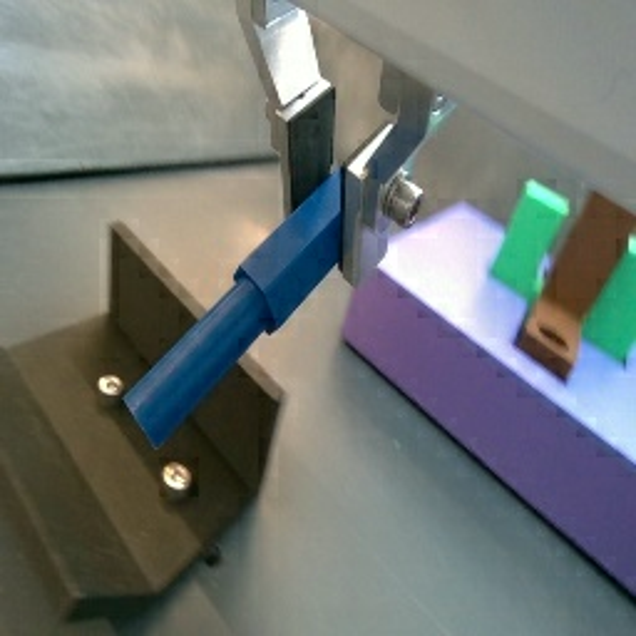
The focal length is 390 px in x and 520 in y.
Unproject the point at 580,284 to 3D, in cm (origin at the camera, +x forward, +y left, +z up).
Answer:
(26.1, -18.3, 1.7)

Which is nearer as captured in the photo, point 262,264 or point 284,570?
point 262,264

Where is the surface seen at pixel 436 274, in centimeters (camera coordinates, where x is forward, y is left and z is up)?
(27.2, -8.8, 2.3)

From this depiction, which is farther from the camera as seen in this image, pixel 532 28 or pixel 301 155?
pixel 301 155

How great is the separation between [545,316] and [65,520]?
0.27m

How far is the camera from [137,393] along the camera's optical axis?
0.393ft

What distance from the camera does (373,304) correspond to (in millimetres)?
260

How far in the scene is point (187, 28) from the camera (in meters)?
0.43

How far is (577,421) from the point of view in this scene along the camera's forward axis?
0.661 ft

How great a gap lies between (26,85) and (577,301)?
1.404 feet

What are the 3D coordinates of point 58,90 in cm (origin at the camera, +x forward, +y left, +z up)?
(31.8, 21.0, 14.1)

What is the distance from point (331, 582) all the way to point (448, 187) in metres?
0.44

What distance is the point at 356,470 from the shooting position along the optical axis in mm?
208

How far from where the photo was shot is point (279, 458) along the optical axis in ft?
0.65

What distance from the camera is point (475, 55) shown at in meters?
0.07

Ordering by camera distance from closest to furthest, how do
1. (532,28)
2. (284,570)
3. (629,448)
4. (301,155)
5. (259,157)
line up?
1. (532,28)
2. (301,155)
3. (284,570)
4. (629,448)
5. (259,157)

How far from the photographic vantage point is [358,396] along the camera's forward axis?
25.0 centimetres

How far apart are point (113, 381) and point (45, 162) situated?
7.97 inches

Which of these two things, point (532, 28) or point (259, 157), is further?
point (259, 157)

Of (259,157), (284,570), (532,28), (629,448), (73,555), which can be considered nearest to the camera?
(532,28)

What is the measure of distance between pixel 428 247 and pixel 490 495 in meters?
0.14

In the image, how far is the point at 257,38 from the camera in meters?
0.12

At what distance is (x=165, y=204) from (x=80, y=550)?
26.6 cm
